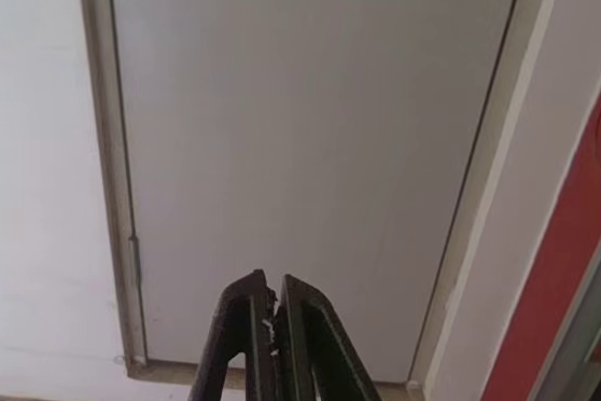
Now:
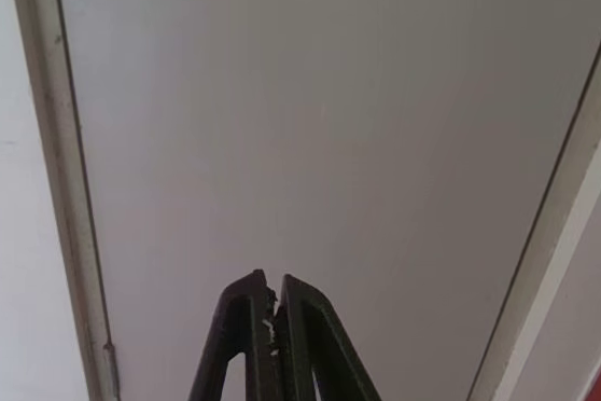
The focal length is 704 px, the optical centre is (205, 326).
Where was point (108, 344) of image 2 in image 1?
[132, 236]
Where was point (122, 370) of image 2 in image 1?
[143, 263]
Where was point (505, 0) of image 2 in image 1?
out of view
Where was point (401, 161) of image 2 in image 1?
[373, 63]
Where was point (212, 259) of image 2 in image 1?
[221, 155]
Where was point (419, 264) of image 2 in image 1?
[391, 156]
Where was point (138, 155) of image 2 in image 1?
[162, 62]
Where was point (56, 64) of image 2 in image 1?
out of view
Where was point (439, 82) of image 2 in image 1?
out of view
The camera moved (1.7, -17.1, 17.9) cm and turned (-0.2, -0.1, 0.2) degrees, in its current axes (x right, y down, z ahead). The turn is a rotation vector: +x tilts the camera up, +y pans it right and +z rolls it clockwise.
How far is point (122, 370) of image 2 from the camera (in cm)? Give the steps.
In image 1: (143, 263)
Lens distortion: small
With the camera's turn undone = (143, 263) rotated by (0.2, 0.1, -0.2) degrees = (144, 261)
Parallax in y = 261 - 370 = -109 px
Pixels from centre = 261 - 326 = -65 px
Depth = (focal length * move down - pixels from centre * move ahead) / parallax = (704 * (-17.1) - (-65) * 17.9) / (-109) = (-12038.4 - (-1163.5)) / (-109) = -10874.9 / (-109) = 99.8 cm
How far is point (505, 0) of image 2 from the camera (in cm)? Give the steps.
In image 1: out of view, so can't triangulate
Depth by eye ≈ 60.3 cm
